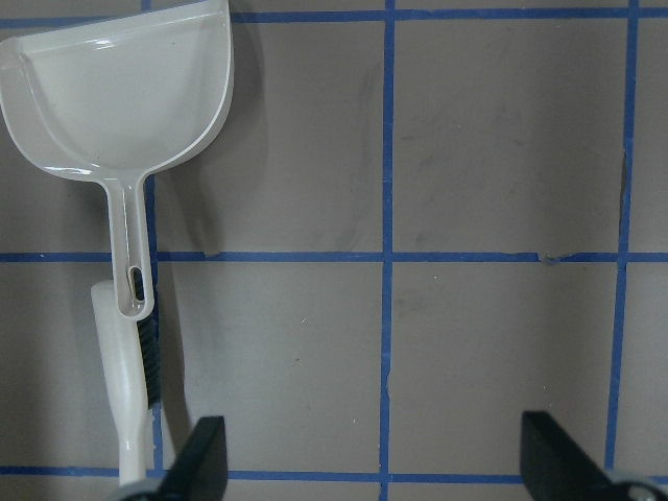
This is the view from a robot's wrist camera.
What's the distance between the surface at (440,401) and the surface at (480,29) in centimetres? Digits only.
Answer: 37.6
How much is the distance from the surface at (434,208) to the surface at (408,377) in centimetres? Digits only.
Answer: 17.7
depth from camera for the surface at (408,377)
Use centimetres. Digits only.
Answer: 50.5
